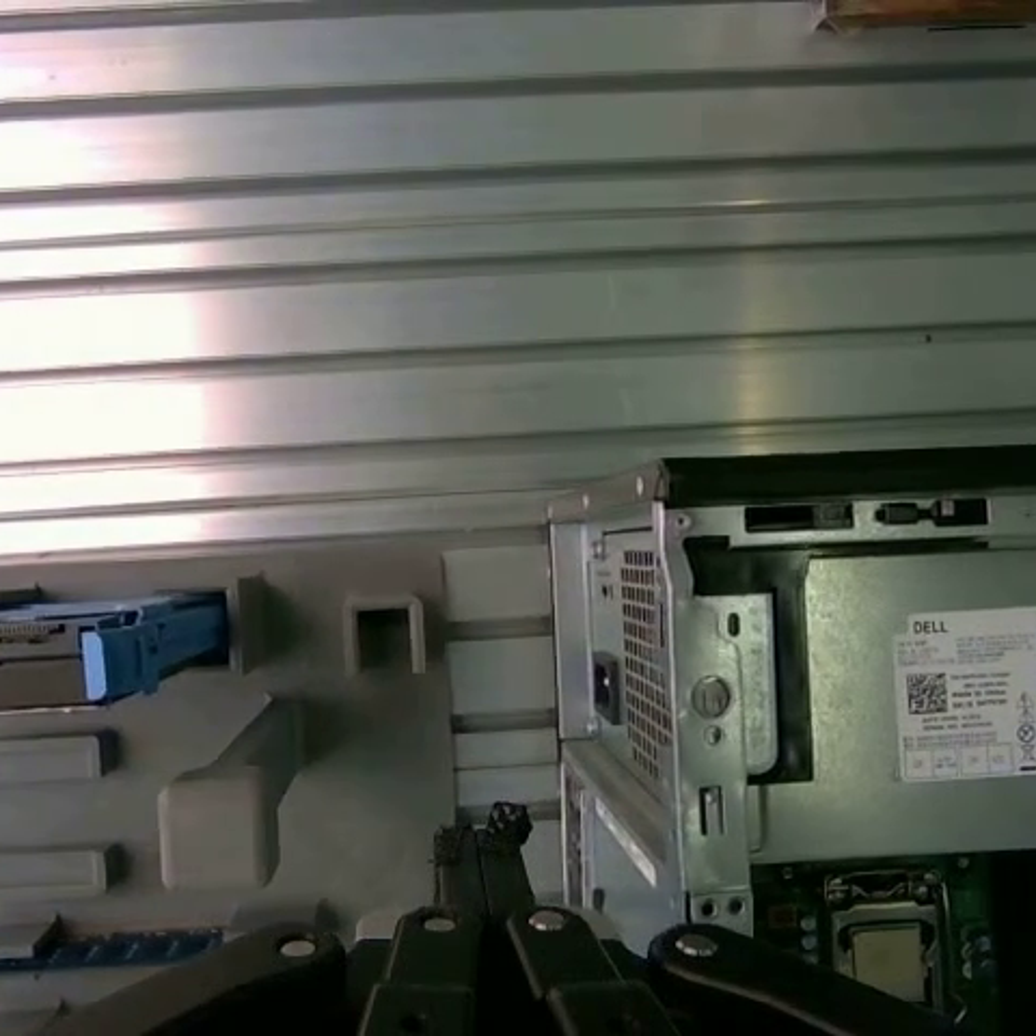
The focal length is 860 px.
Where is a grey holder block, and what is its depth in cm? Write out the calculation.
Location: (216, 814)
Opposite edges: (160, 796), (283, 796)
Size in the image = 283 - 160 = 123 px
Physical size: about 3.3 cm
Depth = focal length * physical size / size in the image = 860 * 3.3 / 123 = 23.1 cm
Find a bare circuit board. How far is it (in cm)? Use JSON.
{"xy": [903, 927], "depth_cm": 34.7}
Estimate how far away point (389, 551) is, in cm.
36.6
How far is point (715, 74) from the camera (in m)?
0.379
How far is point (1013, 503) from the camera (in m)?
0.206
